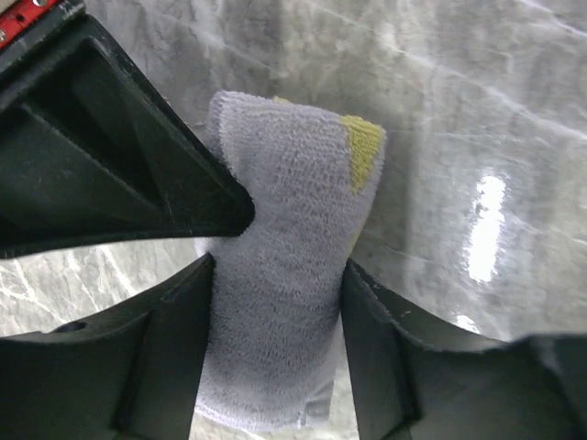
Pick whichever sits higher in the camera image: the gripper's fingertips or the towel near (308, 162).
the towel near (308, 162)
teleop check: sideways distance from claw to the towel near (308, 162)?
right: 11 millimetres
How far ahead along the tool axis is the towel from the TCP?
8 millimetres
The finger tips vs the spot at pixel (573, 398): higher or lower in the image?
higher
